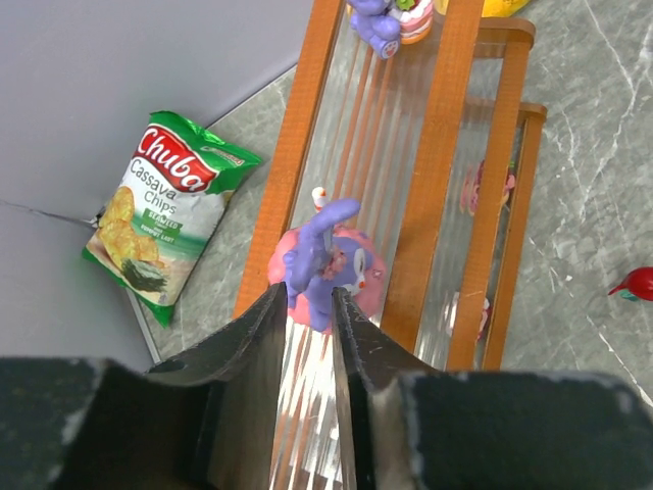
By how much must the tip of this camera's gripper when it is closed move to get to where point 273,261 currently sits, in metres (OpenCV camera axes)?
(-0.021, -0.010, 0.063)

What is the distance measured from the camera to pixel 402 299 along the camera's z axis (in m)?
0.207

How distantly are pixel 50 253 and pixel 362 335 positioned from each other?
1.970 feet

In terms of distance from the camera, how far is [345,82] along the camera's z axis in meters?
0.248

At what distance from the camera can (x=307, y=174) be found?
240 mm

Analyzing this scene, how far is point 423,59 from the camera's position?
241 mm

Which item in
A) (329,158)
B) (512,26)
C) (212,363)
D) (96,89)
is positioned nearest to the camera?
(212,363)

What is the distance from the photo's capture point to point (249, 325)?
0.344ft

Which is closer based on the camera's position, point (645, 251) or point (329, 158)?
point (329, 158)

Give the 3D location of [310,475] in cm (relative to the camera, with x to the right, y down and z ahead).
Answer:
(-0.8, 12.3, 21.5)

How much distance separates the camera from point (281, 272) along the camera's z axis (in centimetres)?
20.2

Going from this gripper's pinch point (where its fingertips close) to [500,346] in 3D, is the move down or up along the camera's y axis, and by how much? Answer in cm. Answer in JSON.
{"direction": "down", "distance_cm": 9.1}

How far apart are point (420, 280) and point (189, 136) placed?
42.2cm

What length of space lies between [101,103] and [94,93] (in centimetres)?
1.9

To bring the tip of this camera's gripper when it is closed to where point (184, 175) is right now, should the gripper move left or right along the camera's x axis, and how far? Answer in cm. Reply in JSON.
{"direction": "left", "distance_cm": 17.1}

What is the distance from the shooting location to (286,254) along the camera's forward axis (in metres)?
0.190

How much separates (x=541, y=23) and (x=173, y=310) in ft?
2.068

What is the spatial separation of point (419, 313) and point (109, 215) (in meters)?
0.475

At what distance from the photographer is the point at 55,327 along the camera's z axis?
489mm

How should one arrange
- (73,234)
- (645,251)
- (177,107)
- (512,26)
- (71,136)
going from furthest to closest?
(73,234) → (177,107) → (71,136) → (645,251) → (512,26)

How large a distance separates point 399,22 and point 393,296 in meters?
0.150

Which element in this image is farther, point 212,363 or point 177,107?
point 177,107

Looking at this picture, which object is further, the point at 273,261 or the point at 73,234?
the point at 73,234

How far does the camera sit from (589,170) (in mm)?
463

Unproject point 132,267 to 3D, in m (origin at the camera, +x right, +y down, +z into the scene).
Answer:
(-0.257, 0.027, 0.528)

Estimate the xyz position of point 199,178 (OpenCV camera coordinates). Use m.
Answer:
(-0.158, -0.087, 0.501)

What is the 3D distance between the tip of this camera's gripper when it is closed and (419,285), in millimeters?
78
